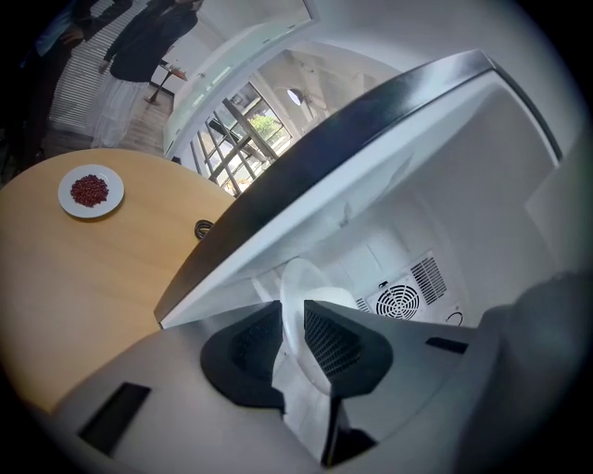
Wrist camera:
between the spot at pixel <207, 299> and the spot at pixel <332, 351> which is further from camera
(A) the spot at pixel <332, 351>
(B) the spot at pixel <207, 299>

(B) the spot at pixel <207, 299>

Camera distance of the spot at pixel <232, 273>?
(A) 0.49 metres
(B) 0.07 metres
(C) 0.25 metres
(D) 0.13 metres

(B) 0.07 metres

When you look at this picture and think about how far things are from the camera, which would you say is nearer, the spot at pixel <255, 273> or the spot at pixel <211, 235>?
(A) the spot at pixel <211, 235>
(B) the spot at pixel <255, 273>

(A) the spot at pixel <211, 235>

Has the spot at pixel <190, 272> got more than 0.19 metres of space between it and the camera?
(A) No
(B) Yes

(A) No

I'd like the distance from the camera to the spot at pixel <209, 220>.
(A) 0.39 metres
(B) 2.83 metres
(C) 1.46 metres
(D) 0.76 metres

(A) 0.39 metres

